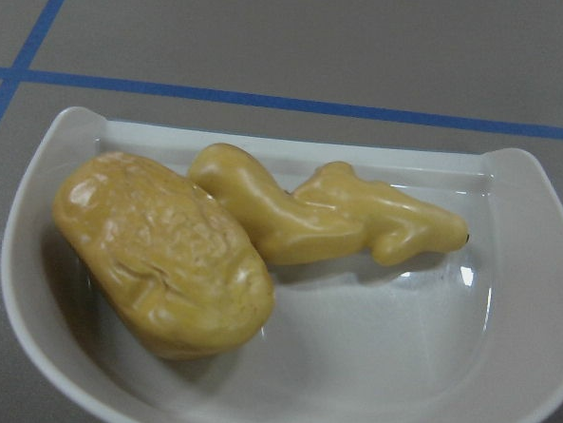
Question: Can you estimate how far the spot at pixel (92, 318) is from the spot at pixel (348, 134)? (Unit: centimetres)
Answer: around 16.7 centimetres

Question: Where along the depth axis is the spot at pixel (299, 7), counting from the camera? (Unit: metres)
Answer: around 0.319 metres

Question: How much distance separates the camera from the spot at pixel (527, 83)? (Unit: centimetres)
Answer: around 29.8 centimetres

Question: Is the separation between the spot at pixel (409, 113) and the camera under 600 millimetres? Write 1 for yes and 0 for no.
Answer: 1

